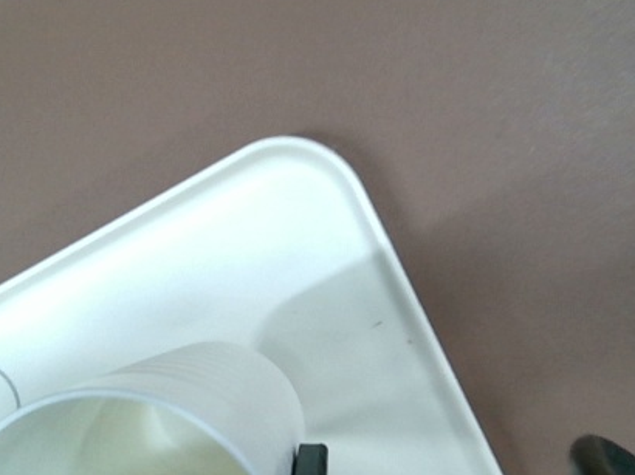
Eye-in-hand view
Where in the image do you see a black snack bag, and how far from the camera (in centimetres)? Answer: I don't see any black snack bag in this image.
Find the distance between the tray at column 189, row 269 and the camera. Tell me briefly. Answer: Roughly 25.0 cm from the viewpoint.
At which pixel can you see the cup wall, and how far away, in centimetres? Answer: column 143, row 427, 20.4 cm
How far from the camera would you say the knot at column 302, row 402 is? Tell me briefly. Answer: I can't find the knot in this picture.
